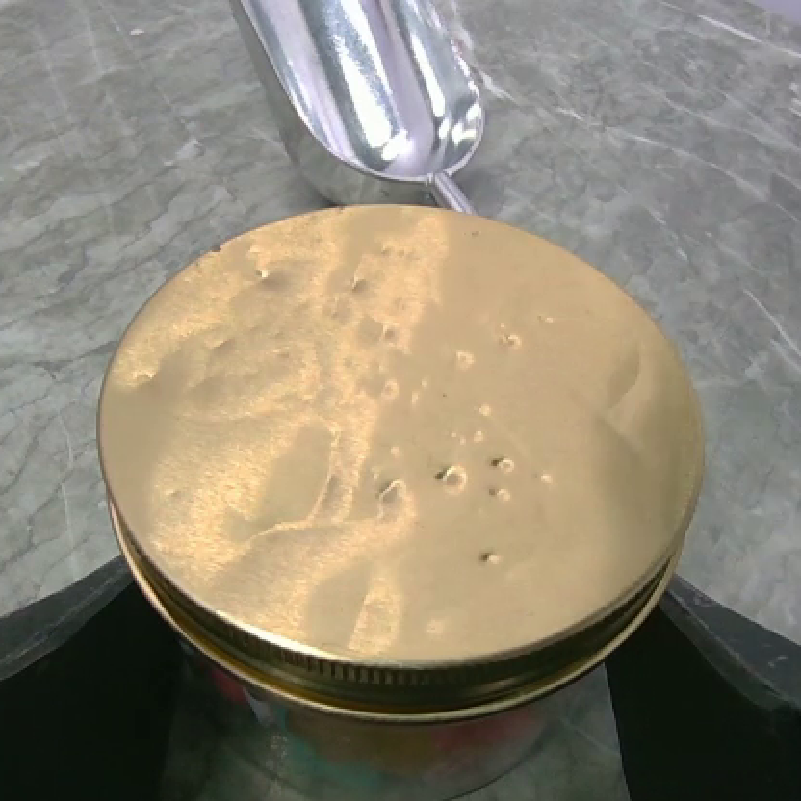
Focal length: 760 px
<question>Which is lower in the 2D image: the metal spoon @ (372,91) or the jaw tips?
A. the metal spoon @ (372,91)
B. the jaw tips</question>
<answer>B.</answer>
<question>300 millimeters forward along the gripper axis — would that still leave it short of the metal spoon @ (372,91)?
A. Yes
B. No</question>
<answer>B.</answer>
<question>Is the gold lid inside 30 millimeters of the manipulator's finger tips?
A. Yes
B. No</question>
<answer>B.</answer>
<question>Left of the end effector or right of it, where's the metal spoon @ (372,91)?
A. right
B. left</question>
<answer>B.</answer>
